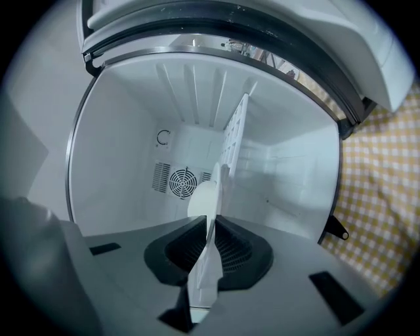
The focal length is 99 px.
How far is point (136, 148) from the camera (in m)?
0.220
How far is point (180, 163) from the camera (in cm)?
27.9
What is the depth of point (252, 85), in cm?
10.1
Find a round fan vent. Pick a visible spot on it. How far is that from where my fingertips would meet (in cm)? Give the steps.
Where the fingertips would meet: at (204, 214), depth ≈ 10.7 cm
Round fan vent: at (183, 183), depth ≈ 27.1 cm
Ahead = object depth - fingertip depth = 27.1 - 10.7 = 16.4 cm
Right of the fingertips ≈ -7.0 cm
Down from the fingertips ≈ -1.0 cm
Total distance = sqrt(ahead^2 + right^2 + down^2) = sqrt(16.4^2 + (-7.0)^2 + (-1.0)^2) = 17.9 cm
